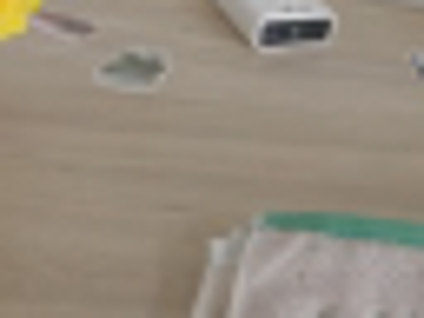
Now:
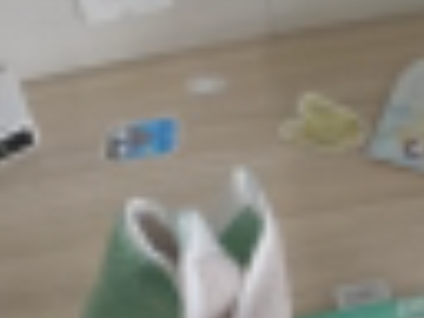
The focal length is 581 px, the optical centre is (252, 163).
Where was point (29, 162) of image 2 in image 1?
[323, 57]
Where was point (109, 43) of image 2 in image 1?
out of view
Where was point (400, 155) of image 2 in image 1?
out of view
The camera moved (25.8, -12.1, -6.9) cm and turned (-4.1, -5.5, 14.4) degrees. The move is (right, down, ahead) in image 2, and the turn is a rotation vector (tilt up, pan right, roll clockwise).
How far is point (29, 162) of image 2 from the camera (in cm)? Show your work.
Same point in image 1: (323, 57)
Lens distortion: too large to triangulate
Depth ≈ 47.5 cm
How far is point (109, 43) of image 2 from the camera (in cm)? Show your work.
Same point in image 1: out of view, so can't triangulate
Depth ≈ 55.3 cm
